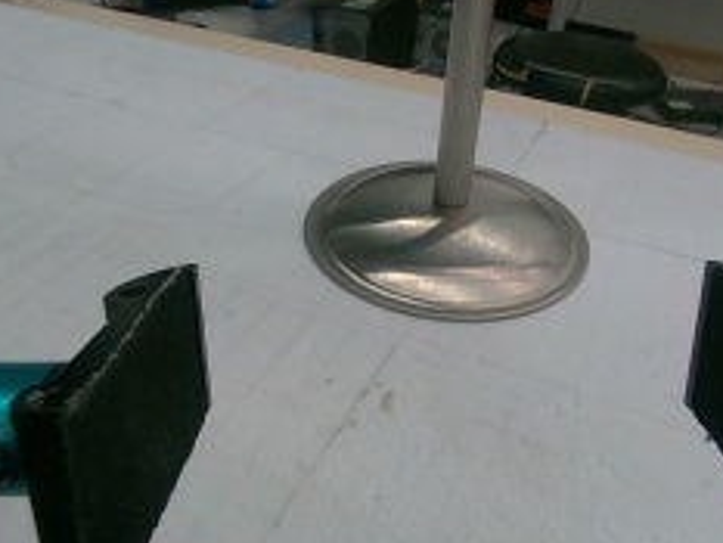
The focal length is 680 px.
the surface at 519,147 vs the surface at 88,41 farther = the surface at 88,41
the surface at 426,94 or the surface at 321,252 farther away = the surface at 426,94
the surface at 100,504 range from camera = 7.0 cm
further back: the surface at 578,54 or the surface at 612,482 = the surface at 578,54
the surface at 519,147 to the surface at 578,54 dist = 90.1 cm
